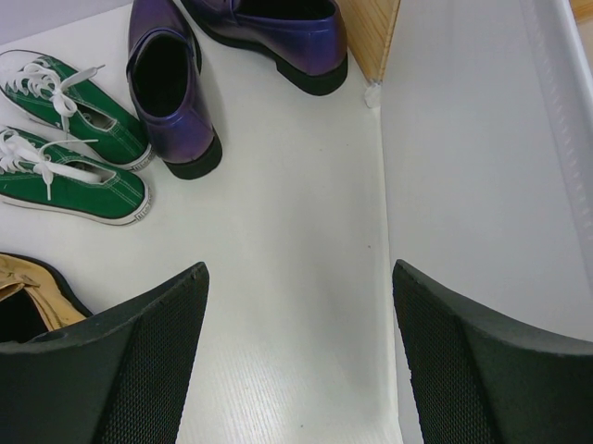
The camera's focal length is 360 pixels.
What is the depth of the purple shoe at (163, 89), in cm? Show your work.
Real span ≈ 7.4 cm
Edges: (132, 96), (198, 82)
Span in the image = √((198 - 132)² + (96 - 82)²) = 67 px
Distance from the camera = focal length × real span / span in the image = 360 × 7.4 / 67 = 39.8 cm
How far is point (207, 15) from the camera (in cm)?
48.9
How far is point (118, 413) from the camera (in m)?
0.077
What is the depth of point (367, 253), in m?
0.416
